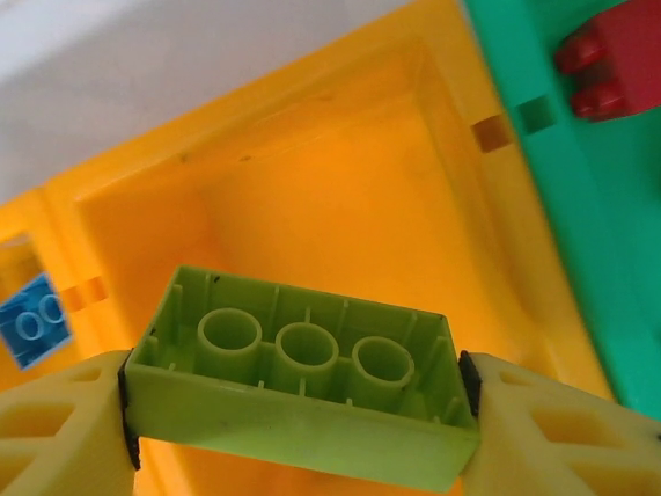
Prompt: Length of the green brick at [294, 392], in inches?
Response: Approximately 2.3 inches.

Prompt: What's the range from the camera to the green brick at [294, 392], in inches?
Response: Somewhere near 3.2 inches.

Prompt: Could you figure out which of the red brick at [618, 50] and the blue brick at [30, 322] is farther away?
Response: The blue brick is the farther one.

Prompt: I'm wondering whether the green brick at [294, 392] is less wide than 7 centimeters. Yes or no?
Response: Yes.

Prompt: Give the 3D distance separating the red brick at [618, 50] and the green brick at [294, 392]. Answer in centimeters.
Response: I get 13.2 centimeters.

